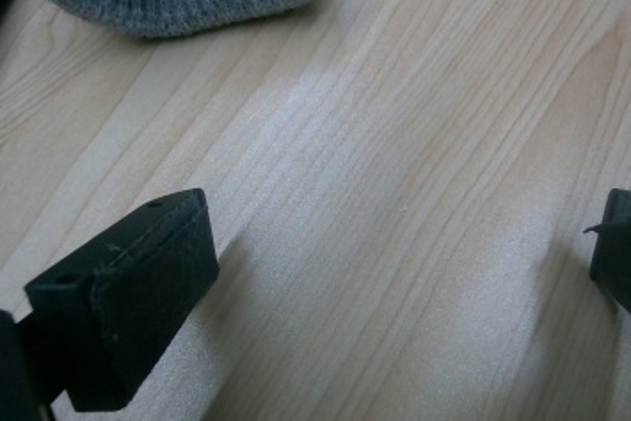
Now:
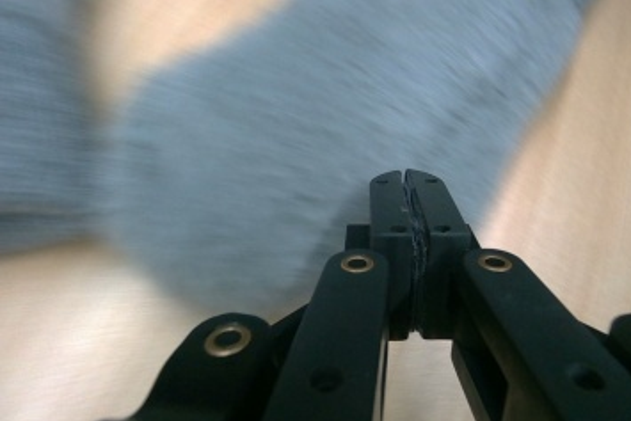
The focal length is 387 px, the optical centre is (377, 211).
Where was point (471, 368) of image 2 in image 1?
on the gripper
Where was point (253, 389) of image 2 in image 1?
on the gripper
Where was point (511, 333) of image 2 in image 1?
on the gripper
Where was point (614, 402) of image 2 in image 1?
on the gripper
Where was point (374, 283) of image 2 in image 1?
on the gripper
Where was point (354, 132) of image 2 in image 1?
out of view
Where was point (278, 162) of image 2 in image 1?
out of view
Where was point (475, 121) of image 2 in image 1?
out of view
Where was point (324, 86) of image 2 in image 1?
out of view
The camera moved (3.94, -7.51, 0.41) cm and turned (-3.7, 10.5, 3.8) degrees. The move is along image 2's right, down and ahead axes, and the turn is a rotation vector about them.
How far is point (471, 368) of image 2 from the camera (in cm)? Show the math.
Same point in image 1: it moves with the camera, so can't triangulate
Depth by eye: about 7.3 cm
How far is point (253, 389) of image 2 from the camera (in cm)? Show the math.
Same point in image 1: it moves with the camera, so can't triangulate
Depth by eye: about 5.3 cm
